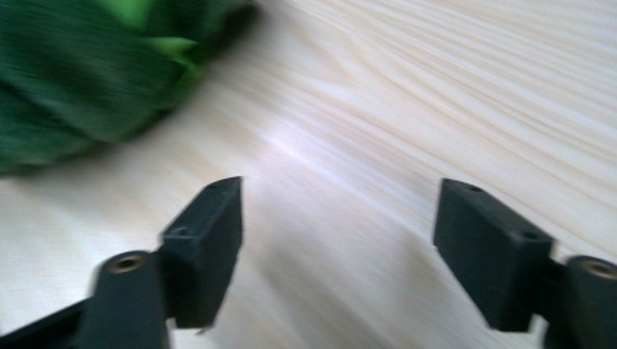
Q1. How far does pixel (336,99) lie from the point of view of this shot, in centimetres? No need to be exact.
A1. 15 cm.

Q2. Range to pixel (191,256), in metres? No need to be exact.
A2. 0.06 m.

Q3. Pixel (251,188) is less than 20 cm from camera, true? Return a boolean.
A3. True

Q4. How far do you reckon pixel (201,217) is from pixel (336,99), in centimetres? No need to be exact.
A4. 10 cm.

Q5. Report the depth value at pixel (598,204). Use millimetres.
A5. 118 mm.

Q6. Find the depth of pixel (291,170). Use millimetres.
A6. 133 mm.

